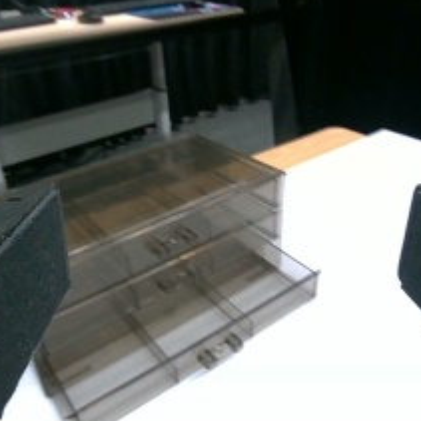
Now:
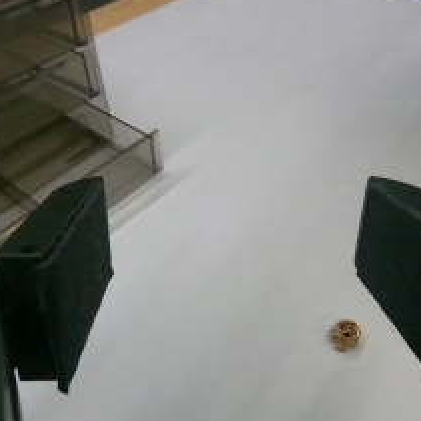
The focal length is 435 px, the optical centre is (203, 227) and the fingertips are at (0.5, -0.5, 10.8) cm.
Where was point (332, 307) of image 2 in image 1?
out of view
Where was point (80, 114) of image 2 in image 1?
[262, 250]
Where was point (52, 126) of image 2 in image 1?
[244, 256]
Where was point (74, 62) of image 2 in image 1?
[269, 218]
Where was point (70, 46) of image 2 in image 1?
[270, 208]
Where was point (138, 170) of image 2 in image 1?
[301, 295]
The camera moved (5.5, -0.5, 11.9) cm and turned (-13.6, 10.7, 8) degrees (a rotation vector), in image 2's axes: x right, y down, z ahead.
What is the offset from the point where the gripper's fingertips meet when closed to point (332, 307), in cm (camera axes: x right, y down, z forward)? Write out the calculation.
In image 1: out of view, so can't triangulate
Depth by eye ≈ 20.7 cm
Right of the camera = (x - centre x) · depth / focal length = (332 - 203) · 20.7 / 435 = 6.1 cm
Down from the camera = (y - centre y) · depth / focal length = (307 - 227) · 20.7 / 435 = 3.8 cm
From the fingertips = (right, down, depth) - fingertips = (6.1, 3.8, 20.7) - (0.5, -0.5, 10.8) = (5.6, 4.3, 9.9) cm
Between the fingers? no
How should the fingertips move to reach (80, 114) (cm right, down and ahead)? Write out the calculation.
In image 1: (262, 250)
Lens distortion: small
Without the rotation = (262, 250) rotated by (13.6, -10.7, -8) degrees = (176, 143)
Parallax in x = 176 - 80 = 96 px
Pixels from centre = 176 - 203 = -27 px
Depth = (focal length · move right - pixels from centre · move ahead) / parallax = (435 · 5.5 - (-27) · 11.9) / 96 = (2392.5 - (-321.3)) / 96 = 2713.8 / 96 = 28.3 cm
Right of the camera = (x - centre x) · depth / focal length = (80 - 203) · 28.3 / 435 = -8.0 cm
Down from the camera = (y - centre y) · depth / focal length = (114 - 227) · 28.3 / 435 = -7.4 cm
From the fingertips = (right, down, depth) - fingertips = (-8.0, -7.4, 28.3) - (0.5, -0.5, 10.8) = (-8.5, -6.9, 17.5) cm
Between the fingers? no
